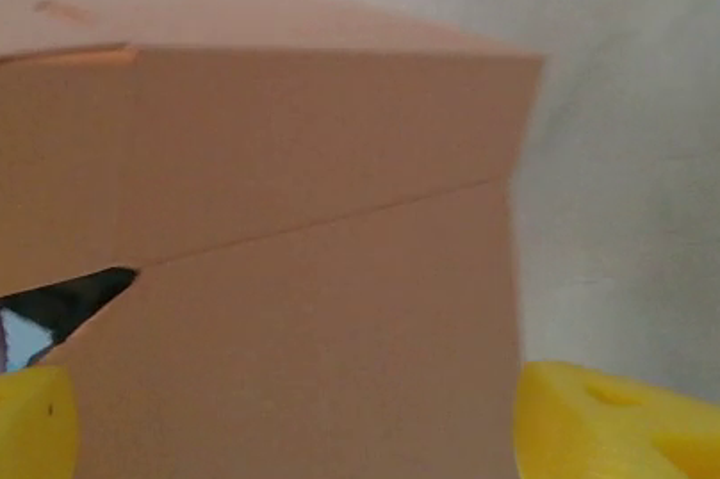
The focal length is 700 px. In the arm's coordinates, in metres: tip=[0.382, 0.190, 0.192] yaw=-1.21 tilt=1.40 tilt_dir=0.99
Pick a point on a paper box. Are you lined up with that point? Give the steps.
Paper box: pixel (294, 159)
Going straight down, the gripper lands: right of the picture
Offset right in the picture ≈ -0.040 m
Offset up in the picture ≈ 0.055 m
Picture right, in the arm's axes = (cos(yaw), sin(yaw)) = (cos(-1.21), sin(-1.21)) = (0.353, -0.936)
Picture up, in the arm's axes = (-sin(yaw), cos(yaw)) = (0.936, 0.353)
Move = offset right · picture right + offset up · picture up = -0.040 · (0.353, -0.936) + 0.055 · (0.936, 0.353) = (0.037, 0.057) m
Goal = tip + move = (0.382, 0.190) + (0.037, 0.057) = (0.419, 0.247) m
Length of the move = √(0.037² + 0.057²) = 0.068 m
Lined up (within 0.02 m)? 0.068 ≥ 0.02, so no
